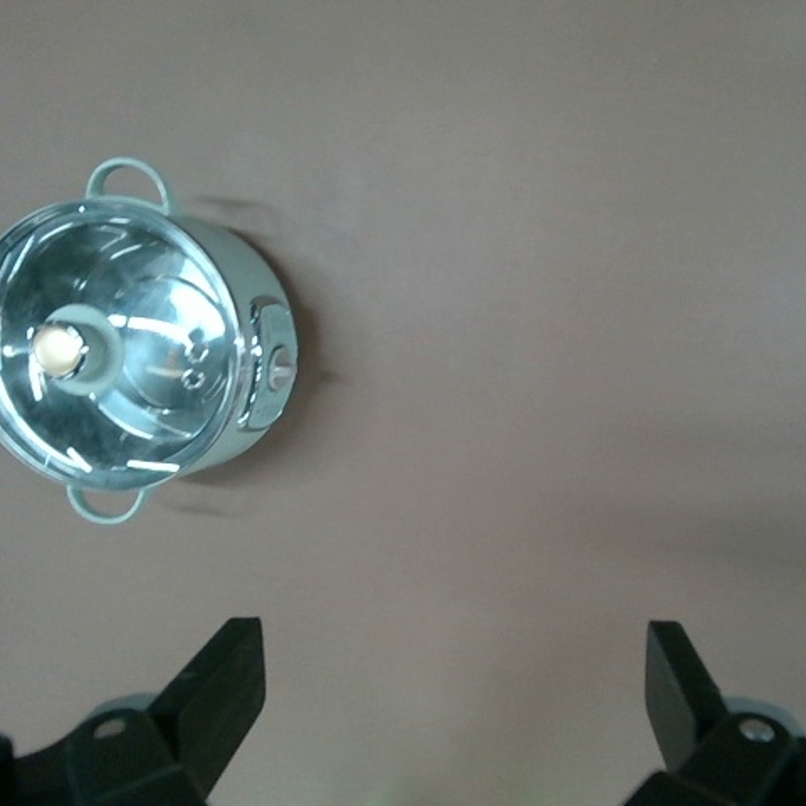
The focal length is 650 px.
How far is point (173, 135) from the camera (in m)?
0.641
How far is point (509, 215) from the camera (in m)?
0.633
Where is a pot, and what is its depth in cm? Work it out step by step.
Position in the image: (84, 360)
Edges: (35, 214), (211, 464)
Size in pixels = sqrt((211 - 35)^2 + (464 - 214)^2) = 306 px
Real size ≈ 24.8 cm
Distance = focal length * real size / size in pixels = 650 * 24.8 / 306 = 52.7 cm
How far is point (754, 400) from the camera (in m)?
0.641
